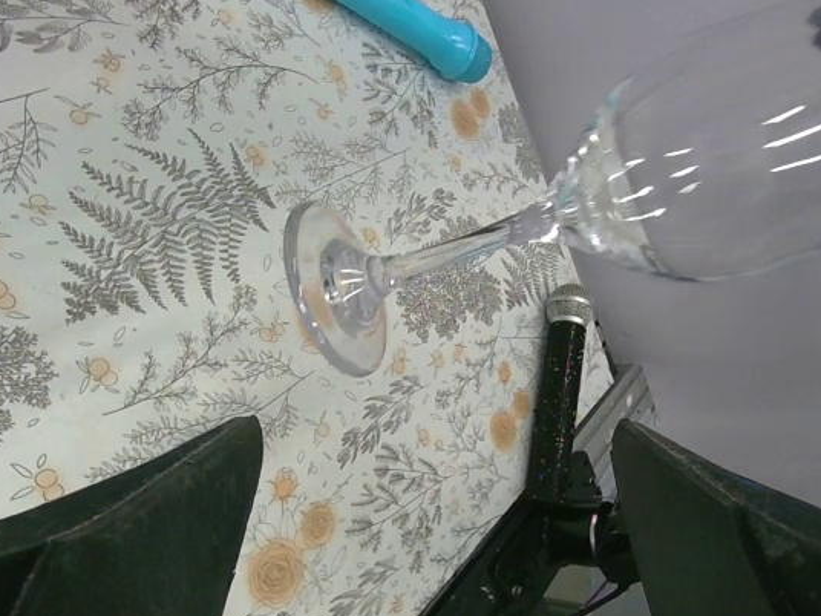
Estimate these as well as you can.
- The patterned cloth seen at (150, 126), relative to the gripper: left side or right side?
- The patterned cloth? left.
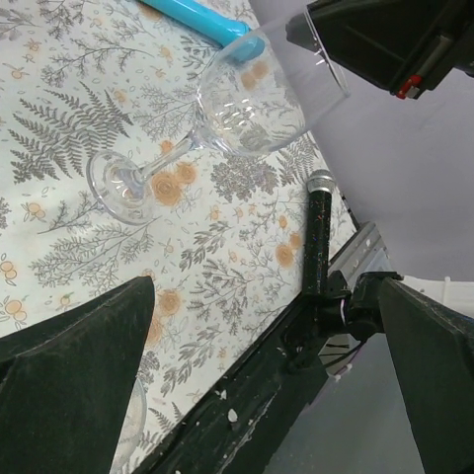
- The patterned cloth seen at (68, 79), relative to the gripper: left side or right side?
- The patterned cloth? left.
